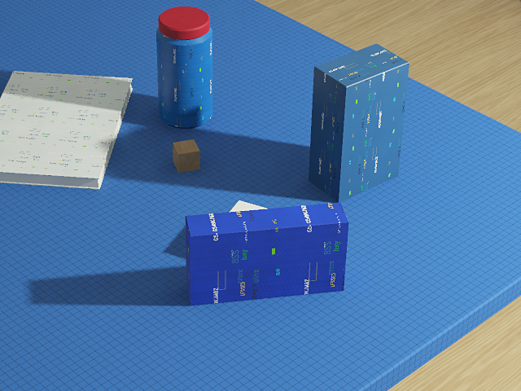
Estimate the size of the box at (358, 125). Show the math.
True span ≈ 17.5 cm
Edge pixels: (355, 195), (362, 49)
Apparent span = √((362 - 355)² + (195 - 49)²) = 146 px
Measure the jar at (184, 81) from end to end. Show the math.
True span ≈ 15.4 cm
Edge pixels: (184, 6), (184, 128)
Apparent span = 128 - 6 = 122 px
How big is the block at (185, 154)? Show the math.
True span ≈ 3.6 cm
Edge pixels: (183, 141), (188, 170)
Apparent span = √((188 - 183)² + (170 - 141)²) = 29 px
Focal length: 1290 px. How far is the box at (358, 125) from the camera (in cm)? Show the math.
Distance from the camera = focal length × true span / apparent span = 1290 × 17.5 / 146 = 154.6 cm
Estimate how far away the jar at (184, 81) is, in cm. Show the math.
Distance from the camera = focal length × true span / apparent span = 1290 × 15.4 / 122 = 162.8 cm
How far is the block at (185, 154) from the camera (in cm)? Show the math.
Distance from the camera = focal length × true span / apparent span = 1290 × 3.6 / 29 = 160.1 cm
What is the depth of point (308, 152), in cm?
162.9
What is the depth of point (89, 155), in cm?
158.4
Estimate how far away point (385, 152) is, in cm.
155.0
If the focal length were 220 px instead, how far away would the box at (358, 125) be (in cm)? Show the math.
Distance from the camera = focal length × true span / apparent span = 220 × 17.5 / 146 = 26.4 cm
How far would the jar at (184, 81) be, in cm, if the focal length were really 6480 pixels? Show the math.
Distance from the camera = focal length × true span / apparent span = 6480 × 15.4 / 122 = 818.0 cm
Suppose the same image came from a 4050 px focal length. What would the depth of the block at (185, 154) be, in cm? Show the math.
Distance from the camera = focal length × true span / apparent span = 4050 × 3.6 / 29 = 502.8 cm
